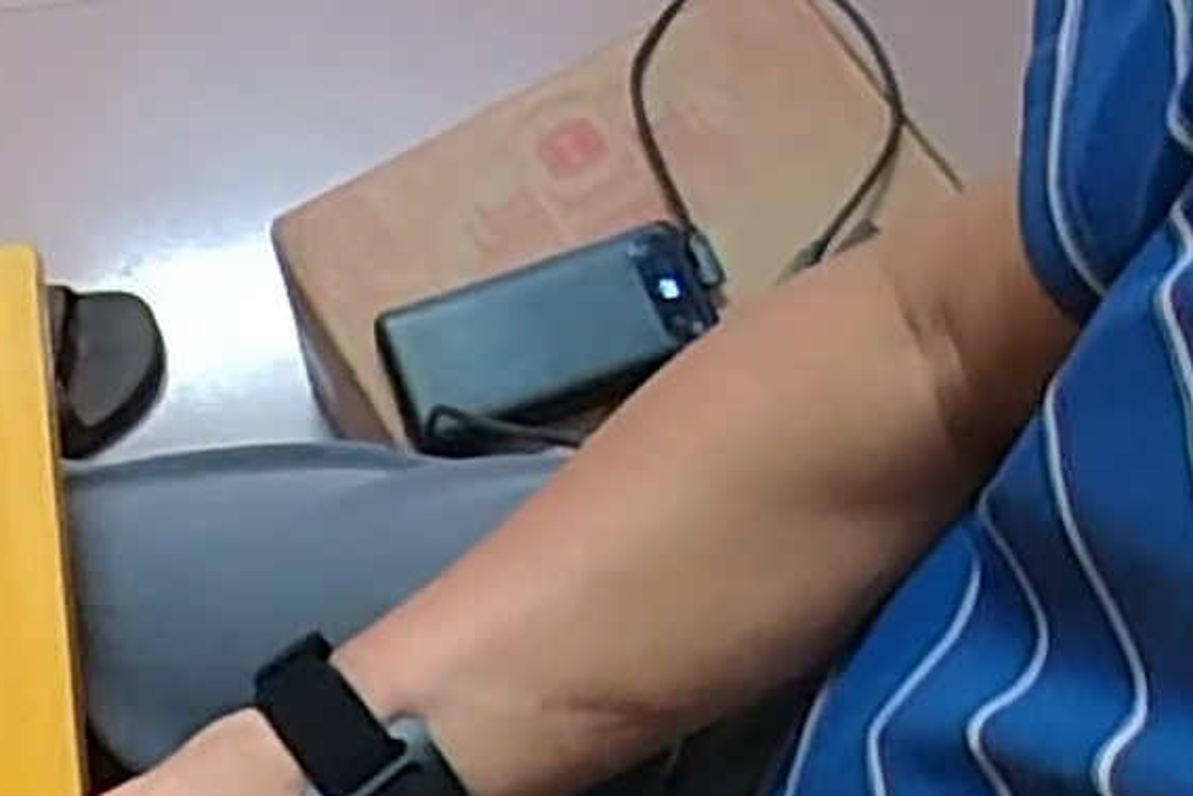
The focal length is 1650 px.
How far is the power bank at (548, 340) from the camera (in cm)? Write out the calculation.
Endpoints: (396, 403), (723, 290)
True span ≈ 16.6 cm
Span in pixels = √((723 - 396)² + (403 - 290)²) = 346 px
Distance = focal length · true span / span in pixels = 1650 · 16.6 / 346 = 79.2 cm
